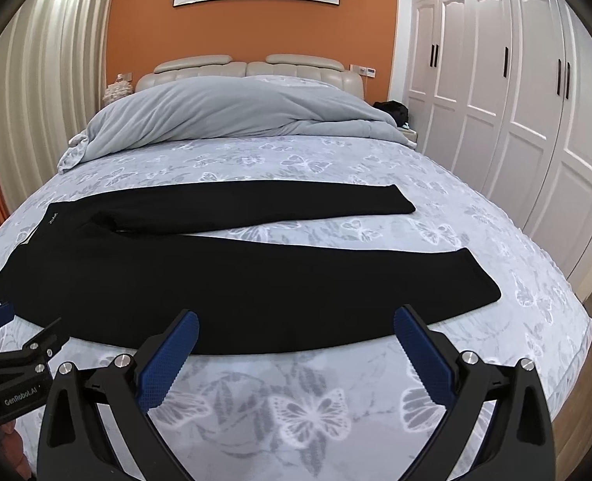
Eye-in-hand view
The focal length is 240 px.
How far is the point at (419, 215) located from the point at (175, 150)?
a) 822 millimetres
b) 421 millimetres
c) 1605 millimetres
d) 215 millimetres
a
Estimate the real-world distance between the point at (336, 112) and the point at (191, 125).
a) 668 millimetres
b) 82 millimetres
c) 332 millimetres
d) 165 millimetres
a
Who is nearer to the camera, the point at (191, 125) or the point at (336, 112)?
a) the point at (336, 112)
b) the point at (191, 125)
b
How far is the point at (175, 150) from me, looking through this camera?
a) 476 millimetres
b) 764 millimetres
b
